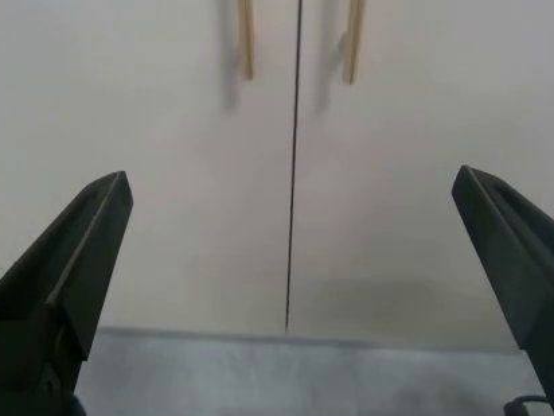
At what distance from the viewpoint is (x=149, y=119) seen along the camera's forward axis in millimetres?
409

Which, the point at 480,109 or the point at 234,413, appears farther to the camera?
the point at 234,413

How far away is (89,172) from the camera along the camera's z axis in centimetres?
45.6

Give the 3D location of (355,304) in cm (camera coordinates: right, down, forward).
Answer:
(11.2, 13.9, 63.5)

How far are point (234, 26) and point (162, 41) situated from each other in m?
0.062

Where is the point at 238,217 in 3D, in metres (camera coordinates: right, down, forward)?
(-0.045, 0.011, 0.503)

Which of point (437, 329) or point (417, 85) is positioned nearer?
point (417, 85)

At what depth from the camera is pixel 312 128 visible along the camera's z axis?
41.6 cm

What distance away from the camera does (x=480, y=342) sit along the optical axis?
709 millimetres

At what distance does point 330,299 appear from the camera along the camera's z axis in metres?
0.624

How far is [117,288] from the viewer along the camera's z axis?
2.009 feet

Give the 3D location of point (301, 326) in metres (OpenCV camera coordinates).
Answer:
(0.038, 0.183, 0.680)

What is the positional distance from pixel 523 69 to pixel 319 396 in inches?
23.59

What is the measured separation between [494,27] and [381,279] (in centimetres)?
34.0

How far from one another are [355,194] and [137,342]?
1.833ft

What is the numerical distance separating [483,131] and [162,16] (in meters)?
0.305

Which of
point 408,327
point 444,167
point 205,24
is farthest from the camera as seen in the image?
point 408,327

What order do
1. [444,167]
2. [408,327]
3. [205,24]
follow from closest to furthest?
[205,24], [444,167], [408,327]

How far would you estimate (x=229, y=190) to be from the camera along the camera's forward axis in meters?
0.474

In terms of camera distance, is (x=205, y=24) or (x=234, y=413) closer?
(x=205, y=24)

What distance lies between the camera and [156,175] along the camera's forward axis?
458 mm

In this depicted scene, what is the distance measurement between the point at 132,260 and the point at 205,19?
13.17 inches

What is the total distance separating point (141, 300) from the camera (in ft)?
2.056
